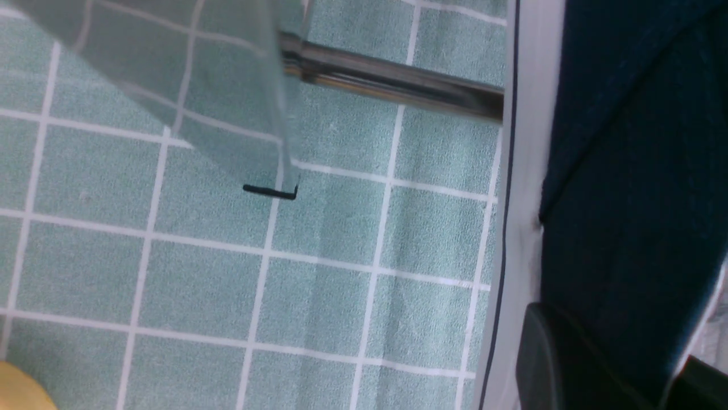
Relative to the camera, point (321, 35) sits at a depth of 221 mm.
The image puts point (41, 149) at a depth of 207 mm.
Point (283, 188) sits 219 mm from the camera.
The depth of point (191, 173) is 214 mm.
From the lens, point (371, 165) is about 223 mm away.
